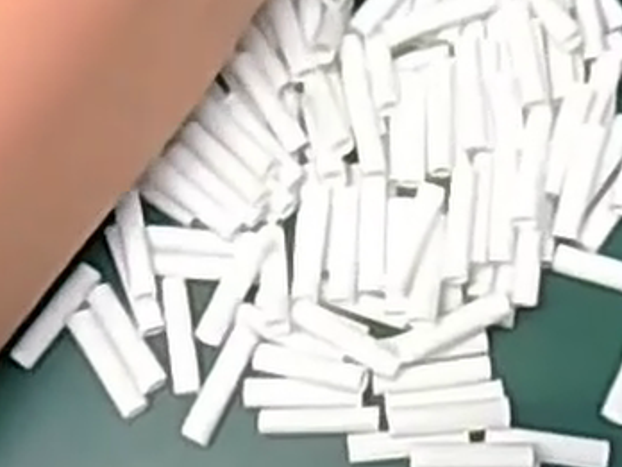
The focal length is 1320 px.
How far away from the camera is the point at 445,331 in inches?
9.77

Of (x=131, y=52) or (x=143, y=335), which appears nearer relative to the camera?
(x=131, y=52)

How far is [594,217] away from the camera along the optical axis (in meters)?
0.255

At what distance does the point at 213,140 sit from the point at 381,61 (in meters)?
0.037

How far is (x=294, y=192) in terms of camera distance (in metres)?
0.258

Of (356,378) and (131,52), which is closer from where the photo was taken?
(131,52)

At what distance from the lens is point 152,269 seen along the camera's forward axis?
258 millimetres

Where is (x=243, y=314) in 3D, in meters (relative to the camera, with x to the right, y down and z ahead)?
(-0.013, 0.015, 0.255)

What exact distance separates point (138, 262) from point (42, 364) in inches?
1.05

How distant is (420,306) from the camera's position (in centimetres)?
24.7

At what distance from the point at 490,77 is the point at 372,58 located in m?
0.024

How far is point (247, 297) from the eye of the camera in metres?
0.256

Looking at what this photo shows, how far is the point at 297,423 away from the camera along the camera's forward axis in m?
0.250

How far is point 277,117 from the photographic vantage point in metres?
0.262

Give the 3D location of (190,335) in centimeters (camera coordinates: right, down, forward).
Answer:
(-2.3, 1.9, 25.7)

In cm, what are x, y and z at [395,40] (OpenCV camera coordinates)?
(1.7, -3.9, 26.2)

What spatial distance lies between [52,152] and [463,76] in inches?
3.23

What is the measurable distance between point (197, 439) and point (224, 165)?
0.052m

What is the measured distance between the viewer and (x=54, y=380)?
10.13 inches

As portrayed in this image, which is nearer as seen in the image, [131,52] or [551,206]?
[131,52]

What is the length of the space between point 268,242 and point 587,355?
0.211 feet
